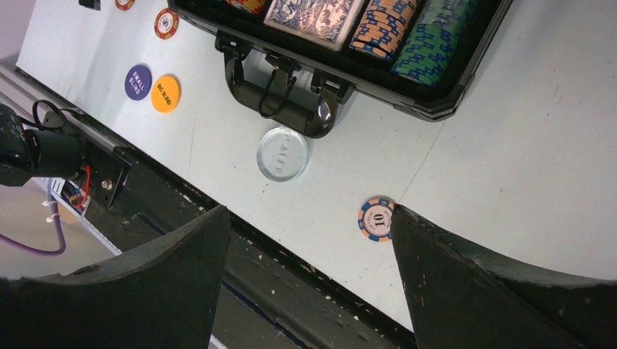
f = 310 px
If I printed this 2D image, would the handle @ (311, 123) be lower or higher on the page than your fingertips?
Higher
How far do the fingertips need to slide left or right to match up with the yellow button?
Left: 7 inches
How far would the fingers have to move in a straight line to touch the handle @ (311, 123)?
Roughly 6 inches
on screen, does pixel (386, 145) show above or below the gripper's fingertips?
Above
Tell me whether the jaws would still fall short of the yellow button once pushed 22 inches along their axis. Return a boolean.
False
